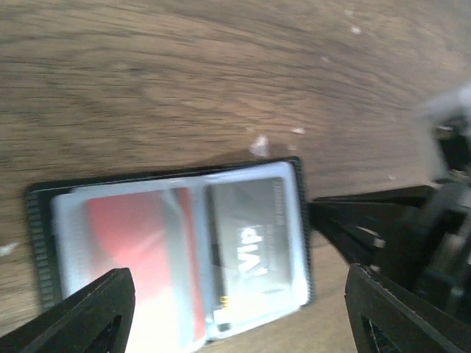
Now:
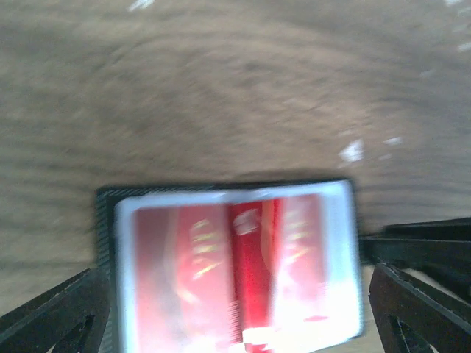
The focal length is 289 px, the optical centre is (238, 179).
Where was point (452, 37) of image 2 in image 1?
[344, 22]
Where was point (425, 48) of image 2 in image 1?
[320, 34]
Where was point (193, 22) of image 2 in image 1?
[51, 20]
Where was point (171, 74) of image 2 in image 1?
[31, 89]
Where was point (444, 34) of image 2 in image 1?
[336, 19]
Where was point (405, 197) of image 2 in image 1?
[315, 184]
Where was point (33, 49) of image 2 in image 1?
out of view
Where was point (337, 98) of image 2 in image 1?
[238, 95]
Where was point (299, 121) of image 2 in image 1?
[200, 125]
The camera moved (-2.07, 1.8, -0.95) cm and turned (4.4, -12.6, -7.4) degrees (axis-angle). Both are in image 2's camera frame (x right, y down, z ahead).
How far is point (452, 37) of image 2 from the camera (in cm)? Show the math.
Match in image 1: (344, 22)
Lens distortion: small
Corrected for the turn = (344, 22) rotated by (-4.4, 12.6, 7.4) degrees = (438, 53)
Shift in y = 53 − 37 = 16 px
Pixels from centre = 53 − 179 = -126 px
Depth = (focal length × move down − pixels from centre × move ahead) / shift = (289 × 1.8 − (-126) × (-0.95)) / 16 = (520.2 − 119.7) / 16 = 400.5 / 16 = 25.0 cm
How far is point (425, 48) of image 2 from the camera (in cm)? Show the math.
Match in image 1: (320, 34)
Lens distortion: small
Corrected for the turn = (320, 34) rotated by (-4.4, 12.6, 7.4) degrees = (409, 65)
Shift in y = 65 − 48 = 17 px
Pixels from centre = 65 − 179 = -114 px
Depth = (focal length × move down − pixels from centre × move ahead) / shift = (289 × 1.8 − (-114) × (-0.95)) / 17 = (520.2 − 108.3) / 17 = 411.9 / 17 = 24.2 cm
